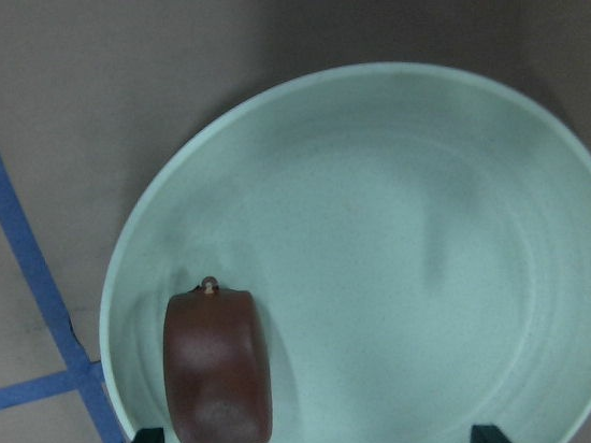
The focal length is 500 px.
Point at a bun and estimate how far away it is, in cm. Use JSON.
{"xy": [216, 372], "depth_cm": 16.9}
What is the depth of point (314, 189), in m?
0.187
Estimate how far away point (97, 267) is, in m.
0.195
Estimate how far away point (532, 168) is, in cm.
18.0
